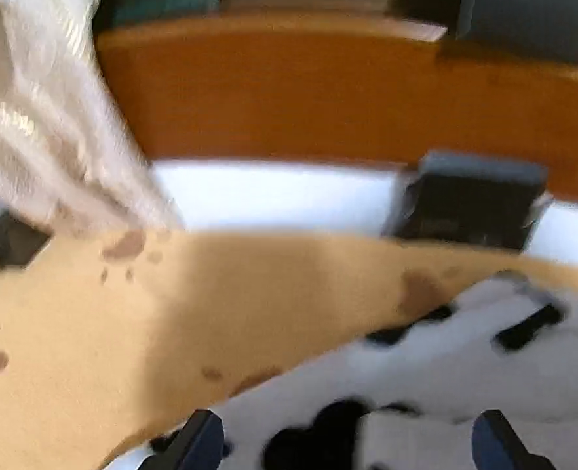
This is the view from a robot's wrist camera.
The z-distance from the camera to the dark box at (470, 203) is 11 inches.
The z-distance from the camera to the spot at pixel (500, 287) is 9 inches.
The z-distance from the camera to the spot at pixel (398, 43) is 9 inches.
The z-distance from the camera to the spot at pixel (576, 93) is 9 inches.
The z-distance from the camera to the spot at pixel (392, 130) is 11 inches.
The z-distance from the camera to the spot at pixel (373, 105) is 11 inches.
